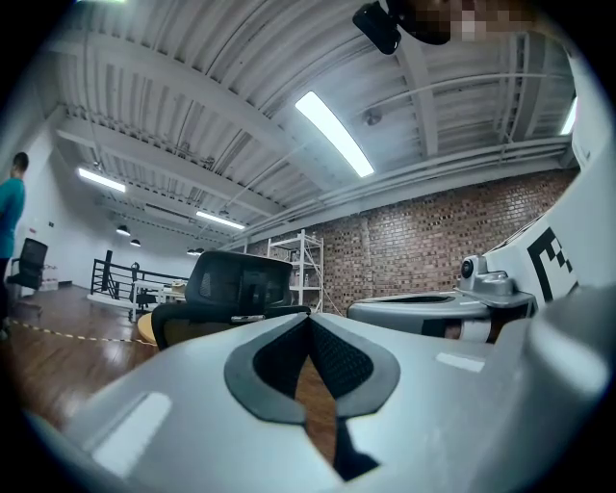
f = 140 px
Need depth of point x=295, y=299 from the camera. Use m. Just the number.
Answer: 3.10
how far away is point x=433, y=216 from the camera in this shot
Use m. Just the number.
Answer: 1.79
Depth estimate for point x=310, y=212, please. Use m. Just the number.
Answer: 3.27
